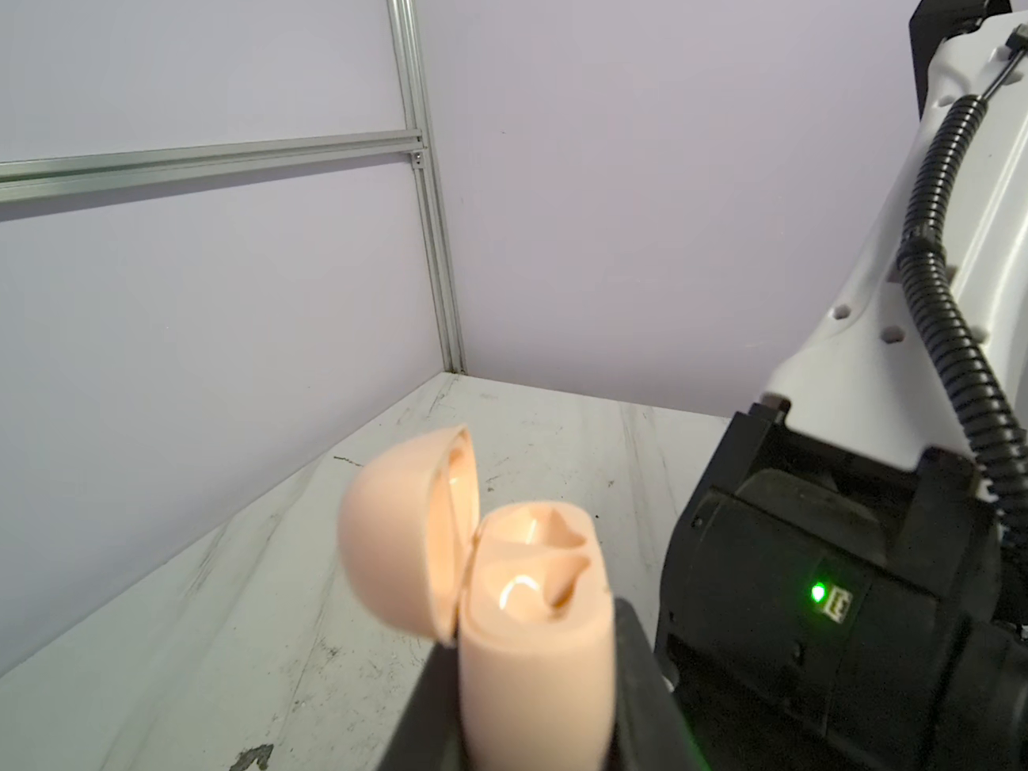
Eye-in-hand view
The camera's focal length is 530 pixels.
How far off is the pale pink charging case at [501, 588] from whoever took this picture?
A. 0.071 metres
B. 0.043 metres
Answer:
A.
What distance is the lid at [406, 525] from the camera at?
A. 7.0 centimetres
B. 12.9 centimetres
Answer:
A.
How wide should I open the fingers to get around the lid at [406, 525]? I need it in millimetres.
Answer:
19 millimetres
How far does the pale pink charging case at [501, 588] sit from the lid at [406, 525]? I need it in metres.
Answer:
0.015 metres
